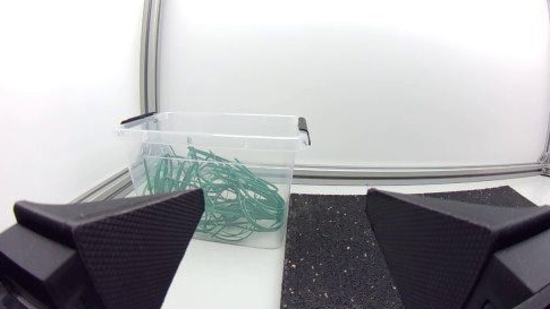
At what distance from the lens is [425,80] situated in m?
0.561

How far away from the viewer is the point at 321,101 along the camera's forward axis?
602 millimetres

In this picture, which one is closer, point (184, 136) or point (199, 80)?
point (184, 136)

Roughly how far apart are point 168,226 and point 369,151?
0.615m

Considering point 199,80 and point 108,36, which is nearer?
point 108,36

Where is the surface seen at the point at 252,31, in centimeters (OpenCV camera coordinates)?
(-5.7, -29.6, 56.6)

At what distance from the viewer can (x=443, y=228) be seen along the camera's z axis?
5.6 centimetres

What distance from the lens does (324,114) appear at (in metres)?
0.611

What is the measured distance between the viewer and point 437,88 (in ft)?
1.847

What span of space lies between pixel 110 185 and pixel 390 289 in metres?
0.524

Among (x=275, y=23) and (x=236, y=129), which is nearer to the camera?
(x=236, y=129)

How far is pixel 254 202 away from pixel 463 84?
0.634m

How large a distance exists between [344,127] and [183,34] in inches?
18.75

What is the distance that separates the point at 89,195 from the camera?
0.395 metres

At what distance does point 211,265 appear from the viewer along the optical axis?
1.063ft

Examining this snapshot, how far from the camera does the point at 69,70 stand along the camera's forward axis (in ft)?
1.097

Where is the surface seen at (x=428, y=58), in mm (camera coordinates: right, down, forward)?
(395, -239, 543)
